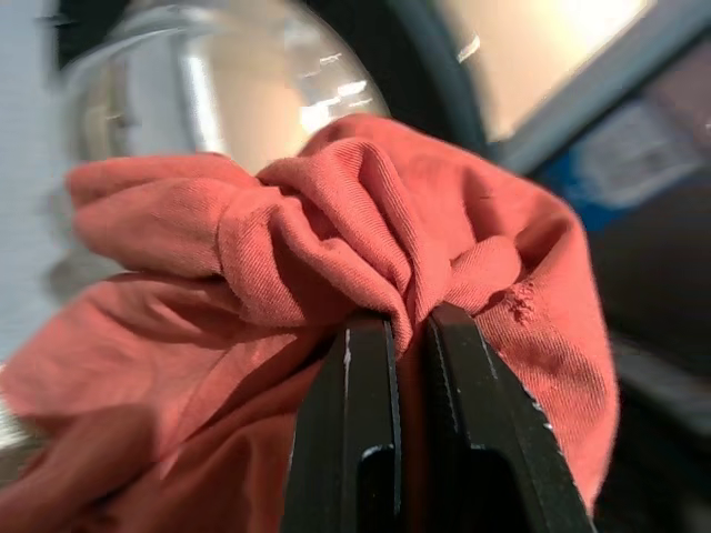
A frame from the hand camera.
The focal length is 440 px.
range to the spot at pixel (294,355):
5.1 inches
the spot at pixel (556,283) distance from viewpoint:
4.6 inches
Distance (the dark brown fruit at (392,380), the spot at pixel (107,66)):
not in view
